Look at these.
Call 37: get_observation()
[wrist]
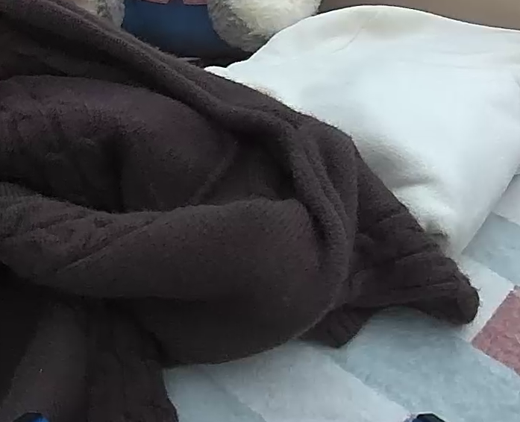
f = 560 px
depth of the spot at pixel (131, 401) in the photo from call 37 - 277 millimetres
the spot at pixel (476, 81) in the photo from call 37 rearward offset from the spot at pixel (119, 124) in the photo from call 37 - 141 millimetres
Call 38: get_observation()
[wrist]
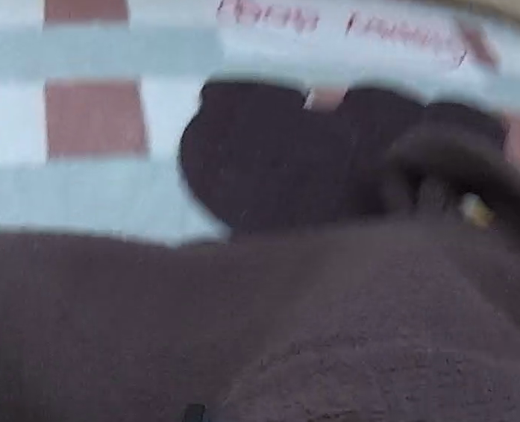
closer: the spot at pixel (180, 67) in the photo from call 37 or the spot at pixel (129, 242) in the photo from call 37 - the spot at pixel (129, 242) in the photo from call 37
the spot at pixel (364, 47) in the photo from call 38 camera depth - 534 millimetres
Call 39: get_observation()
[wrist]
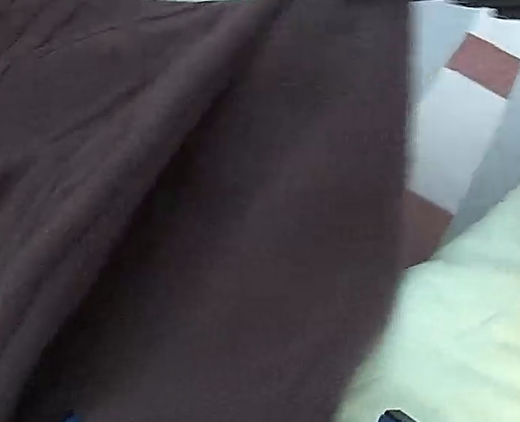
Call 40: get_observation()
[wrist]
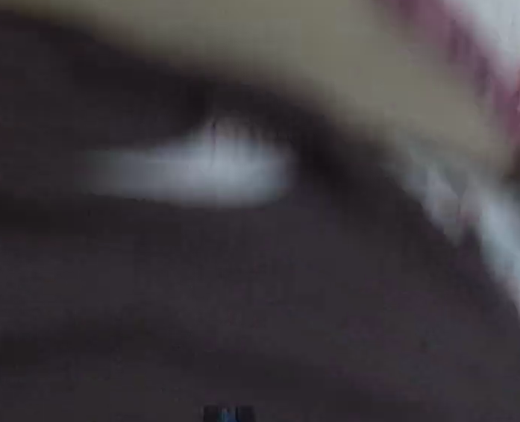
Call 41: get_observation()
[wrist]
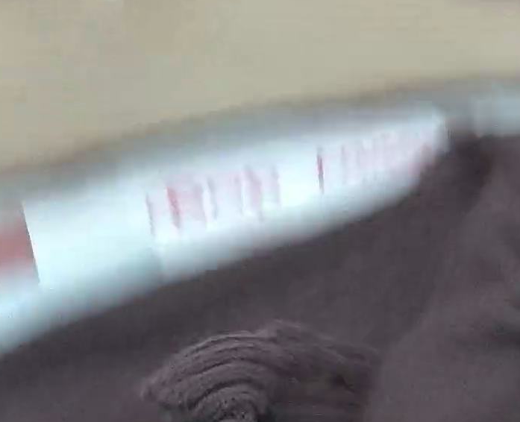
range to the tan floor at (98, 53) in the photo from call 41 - 353 millimetres
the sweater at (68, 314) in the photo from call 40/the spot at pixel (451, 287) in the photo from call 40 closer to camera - the sweater at (68, 314) in the photo from call 40
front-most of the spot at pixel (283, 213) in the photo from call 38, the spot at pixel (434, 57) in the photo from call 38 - the spot at pixel (283, 213) in the photo from call 38
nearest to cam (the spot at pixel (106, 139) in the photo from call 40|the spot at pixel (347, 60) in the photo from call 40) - the spot at pixel (106, 139) in the photo from call 40
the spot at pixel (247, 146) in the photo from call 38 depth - 403 millimetres
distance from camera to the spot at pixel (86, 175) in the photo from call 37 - 300 millimetres
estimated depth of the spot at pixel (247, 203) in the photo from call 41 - 383 millimetres
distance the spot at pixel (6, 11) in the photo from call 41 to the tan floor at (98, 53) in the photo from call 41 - 71 millimetres
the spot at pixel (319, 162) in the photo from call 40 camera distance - 467 millimetres
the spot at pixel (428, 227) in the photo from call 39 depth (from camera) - 338 millimetres
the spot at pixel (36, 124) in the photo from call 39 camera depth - 339 millimetres
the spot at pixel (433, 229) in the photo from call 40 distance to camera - 507 millimetres
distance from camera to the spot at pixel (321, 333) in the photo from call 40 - 353 millimetres
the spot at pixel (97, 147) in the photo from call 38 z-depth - 369 millimetres
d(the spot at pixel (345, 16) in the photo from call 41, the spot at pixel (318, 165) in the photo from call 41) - 126 millimetres
